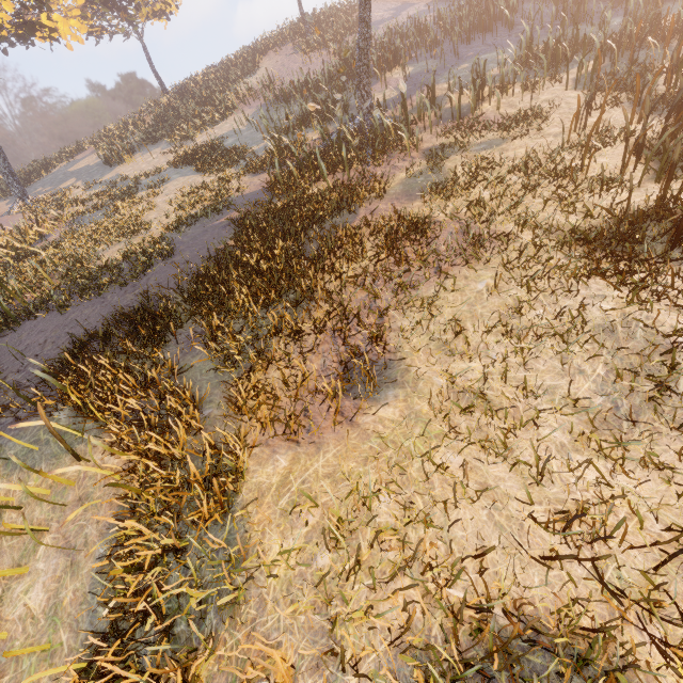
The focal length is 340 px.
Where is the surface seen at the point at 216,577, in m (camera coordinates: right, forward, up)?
(-1.20, 3.28, -2.27)

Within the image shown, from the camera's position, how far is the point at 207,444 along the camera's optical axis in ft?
14.5

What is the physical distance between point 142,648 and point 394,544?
2.77 metres

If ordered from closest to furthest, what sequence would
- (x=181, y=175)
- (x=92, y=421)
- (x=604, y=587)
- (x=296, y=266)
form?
(x=604, y=587) < (x=92, y=421) < (x=296, y=266) < (x=181, y=175)

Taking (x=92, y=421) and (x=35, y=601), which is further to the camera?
(x=92, y=421)

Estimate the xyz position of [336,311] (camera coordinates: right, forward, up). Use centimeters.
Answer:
(-9, 631, 56)

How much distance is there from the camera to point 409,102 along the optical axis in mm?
14250

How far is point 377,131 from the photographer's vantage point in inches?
473

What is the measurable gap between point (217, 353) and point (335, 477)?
120 inches

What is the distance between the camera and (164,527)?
4.09 m

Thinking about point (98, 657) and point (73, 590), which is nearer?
point (98, 657)

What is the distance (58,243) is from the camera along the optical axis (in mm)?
14758

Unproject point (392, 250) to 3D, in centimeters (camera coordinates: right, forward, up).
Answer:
(104, 702, 188)

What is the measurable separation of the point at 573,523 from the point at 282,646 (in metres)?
2.86

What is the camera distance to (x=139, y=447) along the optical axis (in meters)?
4.91

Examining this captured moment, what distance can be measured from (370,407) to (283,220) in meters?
6.62

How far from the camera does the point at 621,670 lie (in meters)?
2.39

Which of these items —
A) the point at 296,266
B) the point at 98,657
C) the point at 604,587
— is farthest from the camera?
the point at 296,266

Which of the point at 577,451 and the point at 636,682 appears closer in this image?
the point at 636,682

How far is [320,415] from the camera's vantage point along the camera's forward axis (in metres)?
4.88

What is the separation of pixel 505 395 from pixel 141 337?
6.41m

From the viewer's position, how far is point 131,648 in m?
3.62

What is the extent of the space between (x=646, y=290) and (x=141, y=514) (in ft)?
24.6
